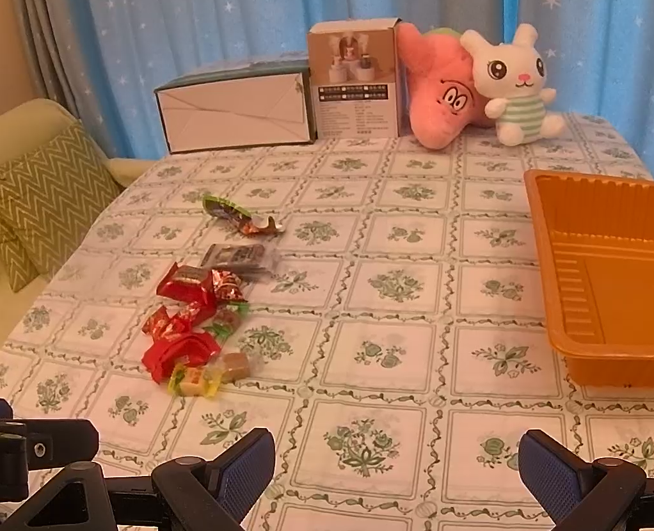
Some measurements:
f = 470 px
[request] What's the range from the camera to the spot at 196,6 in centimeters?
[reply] Somewhere near 107.4 cm.
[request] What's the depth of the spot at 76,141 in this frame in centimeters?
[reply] Roughly 129.9 cm.
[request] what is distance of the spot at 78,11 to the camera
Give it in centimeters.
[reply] 124.4 cm, roughly.
